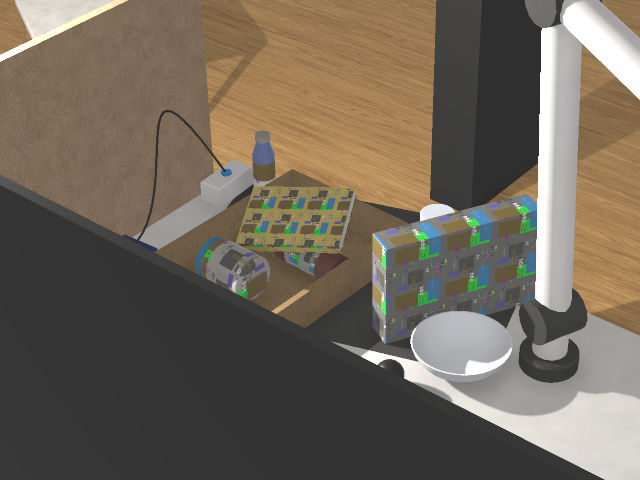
Between the point at (499,189) and the book located at (297,219), the greater distance from the camera belongs to the point at (499,189).
The direct distance between the box located at (454,265) and the point at (499,189) works out to 1.9 metres.
In the real scene, the bowl located at (461,345) and the point at (554,92) are separated by 0.5 metres, point to point.
